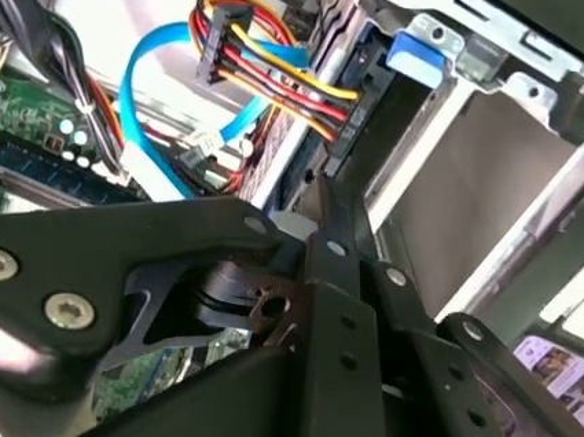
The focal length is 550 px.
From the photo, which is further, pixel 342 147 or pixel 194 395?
pixel 342 147

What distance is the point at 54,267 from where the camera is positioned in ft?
0.250

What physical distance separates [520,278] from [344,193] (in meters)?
0.072

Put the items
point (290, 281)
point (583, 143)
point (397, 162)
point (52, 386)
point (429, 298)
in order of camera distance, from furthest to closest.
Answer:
point (429, 298) → point (397, 162) → point (583, 143) → point (290, 281) → point (52, 386)

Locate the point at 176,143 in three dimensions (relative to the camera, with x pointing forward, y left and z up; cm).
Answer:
(32.5, 6.8, 4.4)

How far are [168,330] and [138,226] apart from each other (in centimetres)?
2.3

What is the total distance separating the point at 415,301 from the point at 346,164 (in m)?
0.077

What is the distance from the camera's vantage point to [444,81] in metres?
0.175

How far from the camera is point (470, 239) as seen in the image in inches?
9.62

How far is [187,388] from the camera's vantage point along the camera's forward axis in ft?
0.242

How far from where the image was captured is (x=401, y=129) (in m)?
0.180

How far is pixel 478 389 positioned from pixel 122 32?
0.289 m

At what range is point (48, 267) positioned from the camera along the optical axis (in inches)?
2.99

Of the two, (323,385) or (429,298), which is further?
(429,298)

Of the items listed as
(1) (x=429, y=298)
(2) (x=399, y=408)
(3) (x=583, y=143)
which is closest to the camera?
(2) (x=399, y=408)

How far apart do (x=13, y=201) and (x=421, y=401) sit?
0.328 m

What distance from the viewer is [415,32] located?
15.9 centimetres

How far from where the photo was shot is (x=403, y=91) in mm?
174

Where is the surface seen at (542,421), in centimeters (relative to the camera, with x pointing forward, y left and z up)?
(9.8, -4.6, -3.8)

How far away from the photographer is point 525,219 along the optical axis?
17.8 centimetres

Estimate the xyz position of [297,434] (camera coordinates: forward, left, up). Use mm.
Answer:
(66, -1, -27)

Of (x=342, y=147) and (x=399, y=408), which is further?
(x=342, y=147)

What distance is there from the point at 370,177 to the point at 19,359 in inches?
5.52
